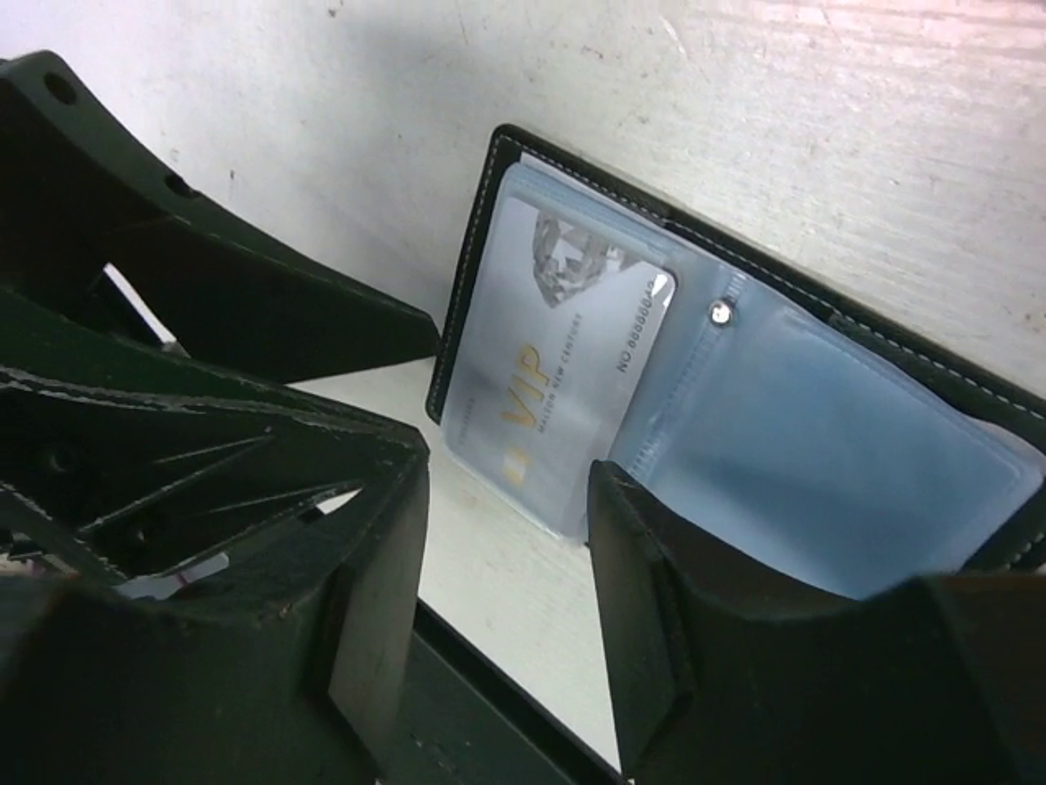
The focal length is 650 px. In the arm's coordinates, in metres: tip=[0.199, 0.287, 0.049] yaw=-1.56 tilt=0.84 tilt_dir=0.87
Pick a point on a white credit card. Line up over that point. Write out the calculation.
White credit card: pixel (567, 309)
Spot straight below the gripper: (595, 423)
Error right in the picture: about -0.012 m
Error up in the picture: about 0.029 m
Picture right, in the arm's axes = (cos(yaw), sin(yaw)) = (cos(-1.56), sin(-1.56)) = (0.011, -1.000)
Picture up, in the arm's axes = (-sin(yaw), cos(yaw)) = (1.000, 0.011)
Move = error right * picture right + error up * picture up = -0.012 * (0.011, -1.000) + 0.029 * (1.000, 0.011) = (0.029, 0.012) m
New position = tip + move = (0.199, 0.287) + (0.029, 0.012) = (0.228, 0.299) m
Distance to move = sqrt(0.029^2 + 0.012^2) = 0.031 m
Lined up before the move (within 0.02 m)? 0.031 >= 0.02, so no
